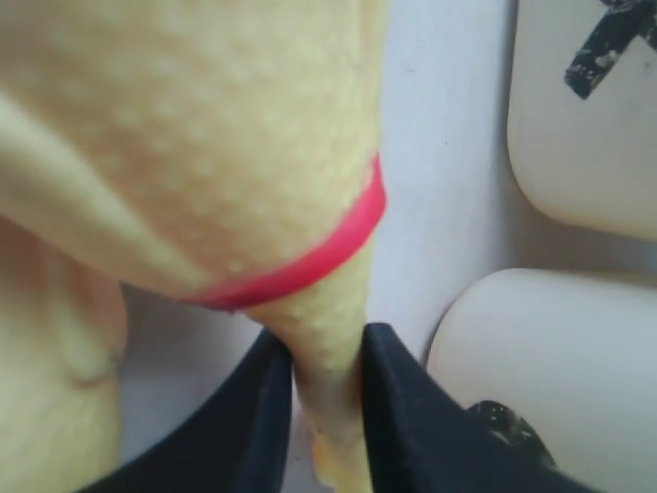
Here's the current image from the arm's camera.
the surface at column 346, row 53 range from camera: 6.9 cm
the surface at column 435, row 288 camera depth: 21.8 cm
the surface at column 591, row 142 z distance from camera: 18.4 cm
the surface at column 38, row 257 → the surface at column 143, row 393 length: 8.2 cm
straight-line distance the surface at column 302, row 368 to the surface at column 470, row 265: 14.0 cm
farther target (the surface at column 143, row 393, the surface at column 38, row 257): The surface at column 143, row 393
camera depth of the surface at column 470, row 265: 22.6 cm
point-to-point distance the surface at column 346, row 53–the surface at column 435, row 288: 16.3 cm
